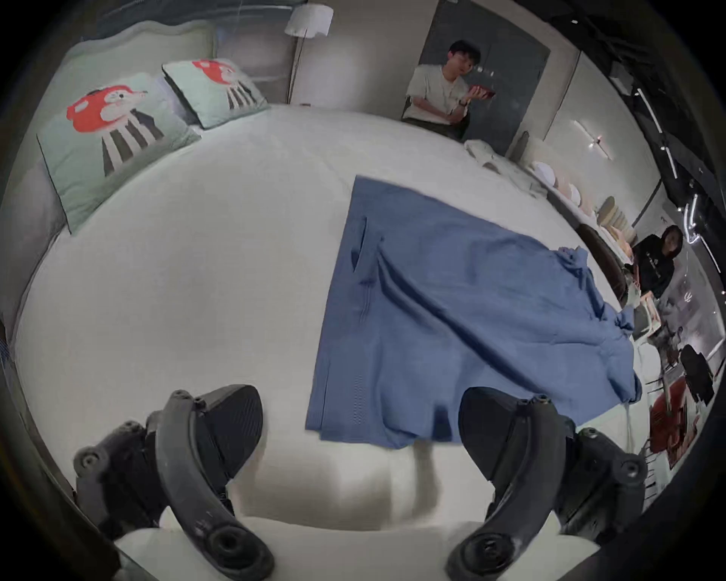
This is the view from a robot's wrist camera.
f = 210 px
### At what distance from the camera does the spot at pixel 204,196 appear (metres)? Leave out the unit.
0.22

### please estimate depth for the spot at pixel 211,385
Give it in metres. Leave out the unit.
0.11

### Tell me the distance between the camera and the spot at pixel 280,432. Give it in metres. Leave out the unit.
0.11

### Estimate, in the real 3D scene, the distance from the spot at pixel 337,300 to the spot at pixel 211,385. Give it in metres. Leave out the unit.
0.12

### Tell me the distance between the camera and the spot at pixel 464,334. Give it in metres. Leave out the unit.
0.17

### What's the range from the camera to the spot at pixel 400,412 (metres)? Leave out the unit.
0.13

